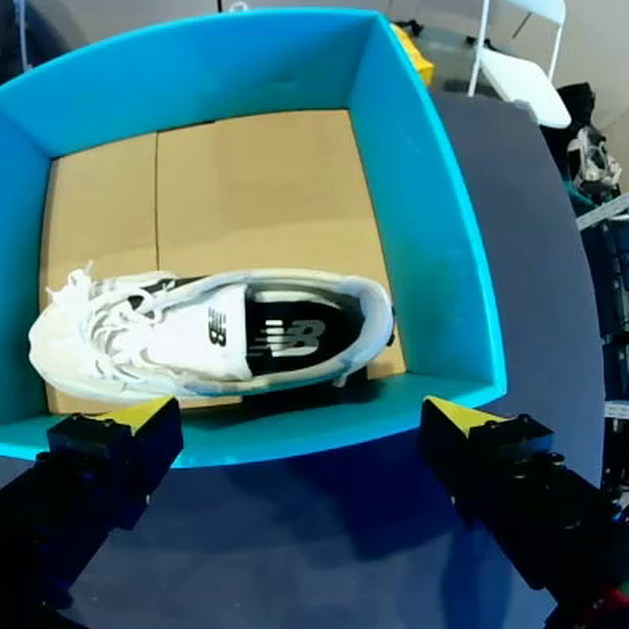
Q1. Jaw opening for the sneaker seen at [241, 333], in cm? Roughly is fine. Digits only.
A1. 7

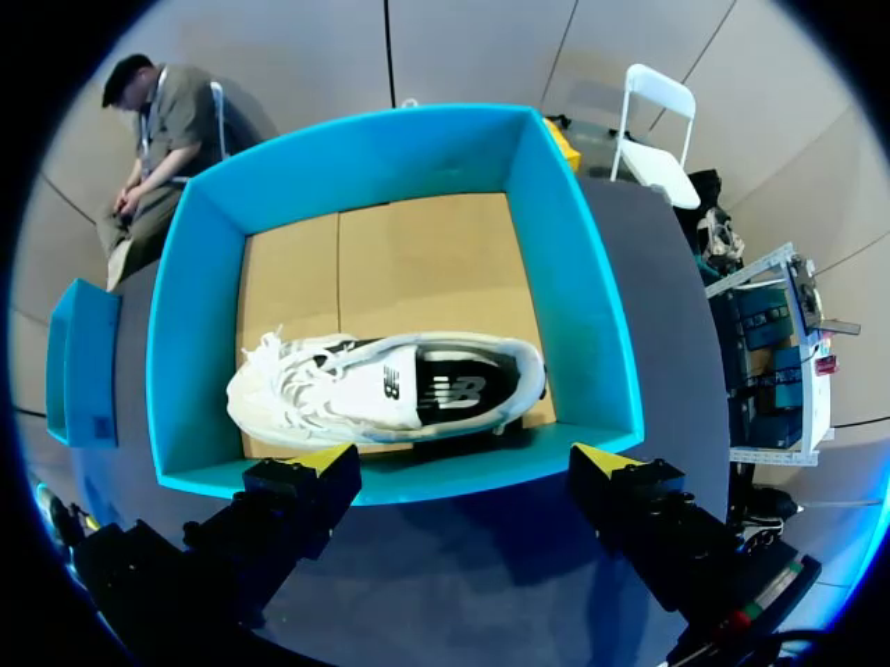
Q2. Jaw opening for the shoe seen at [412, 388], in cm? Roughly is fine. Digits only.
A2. 7

